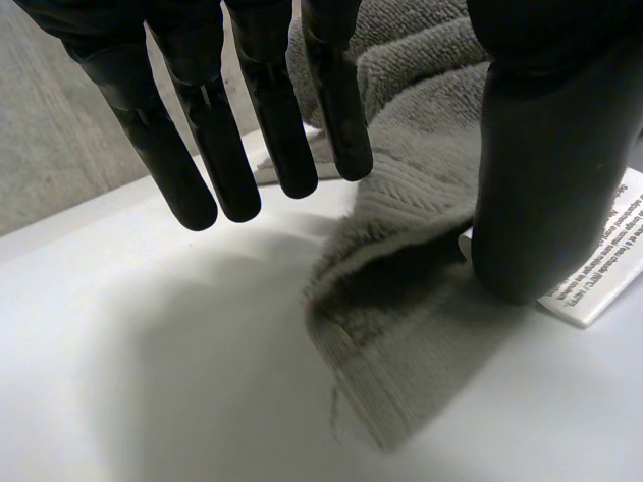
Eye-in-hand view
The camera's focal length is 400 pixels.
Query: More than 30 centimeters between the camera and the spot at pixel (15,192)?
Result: Yes
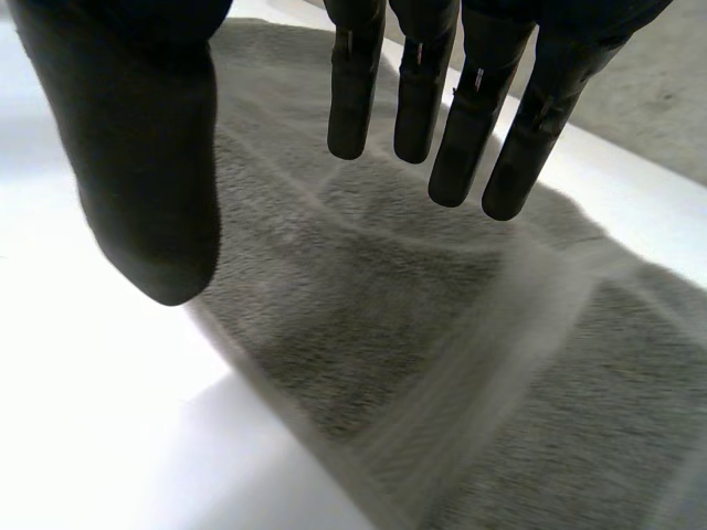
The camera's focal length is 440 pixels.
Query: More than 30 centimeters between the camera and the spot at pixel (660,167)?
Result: Yes
